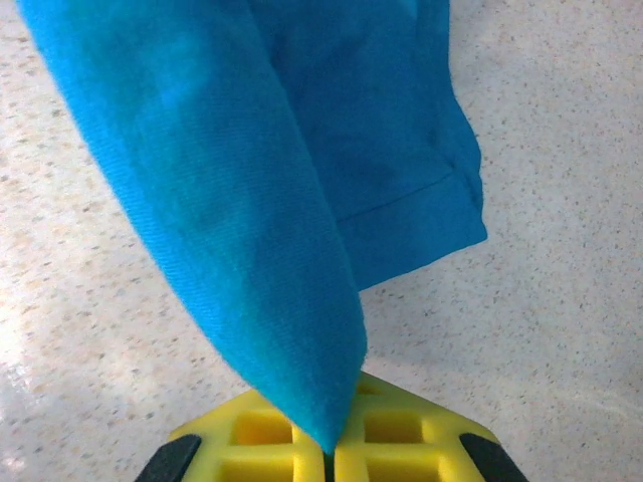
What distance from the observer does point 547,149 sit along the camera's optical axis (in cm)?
34.5

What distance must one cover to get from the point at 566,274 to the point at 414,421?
1.170ft

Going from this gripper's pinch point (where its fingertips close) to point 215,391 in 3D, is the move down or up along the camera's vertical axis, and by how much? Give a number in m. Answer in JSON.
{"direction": "down", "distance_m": 0.058}

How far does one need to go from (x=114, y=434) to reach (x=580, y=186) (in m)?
0.419

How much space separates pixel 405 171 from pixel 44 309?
237 millimetres

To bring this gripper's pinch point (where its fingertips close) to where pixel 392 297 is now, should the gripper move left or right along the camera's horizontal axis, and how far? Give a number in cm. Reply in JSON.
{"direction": "right", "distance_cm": 5.0}

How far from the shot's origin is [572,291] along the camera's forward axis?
36.3cm

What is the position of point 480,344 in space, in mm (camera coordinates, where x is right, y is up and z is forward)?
(131, -83, 325)

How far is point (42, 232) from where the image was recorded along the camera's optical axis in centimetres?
21.2

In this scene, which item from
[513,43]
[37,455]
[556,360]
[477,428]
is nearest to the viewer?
[477,428]

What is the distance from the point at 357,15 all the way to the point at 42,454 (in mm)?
324

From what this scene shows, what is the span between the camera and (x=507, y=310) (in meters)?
0.335

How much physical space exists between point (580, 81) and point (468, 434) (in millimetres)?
406

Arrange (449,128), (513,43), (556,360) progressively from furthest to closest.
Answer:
1. (556,360)
2. (513,43)
3. (449,128)

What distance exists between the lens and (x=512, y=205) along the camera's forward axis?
1.092 feet

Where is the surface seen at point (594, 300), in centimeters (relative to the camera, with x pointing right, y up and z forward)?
(26.1, -5.4, 37.5)

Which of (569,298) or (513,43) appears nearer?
(513,43)

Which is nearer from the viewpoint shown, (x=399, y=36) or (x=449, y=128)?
(x=399, y=36)

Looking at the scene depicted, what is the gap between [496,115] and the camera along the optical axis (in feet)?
1.061

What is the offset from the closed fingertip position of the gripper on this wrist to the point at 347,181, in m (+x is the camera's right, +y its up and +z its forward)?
(0.015, 0.077, 0.169)

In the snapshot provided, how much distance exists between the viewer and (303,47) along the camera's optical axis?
0.244 meters

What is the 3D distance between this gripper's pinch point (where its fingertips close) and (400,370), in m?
0.221

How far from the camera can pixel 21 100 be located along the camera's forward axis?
207 mm

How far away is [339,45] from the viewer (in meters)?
0.255

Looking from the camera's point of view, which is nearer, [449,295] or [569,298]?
[449,295]

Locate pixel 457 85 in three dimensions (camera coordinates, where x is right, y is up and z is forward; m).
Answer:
(0.106, 0.125, 0.308)

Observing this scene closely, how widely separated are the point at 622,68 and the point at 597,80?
38 millimetres
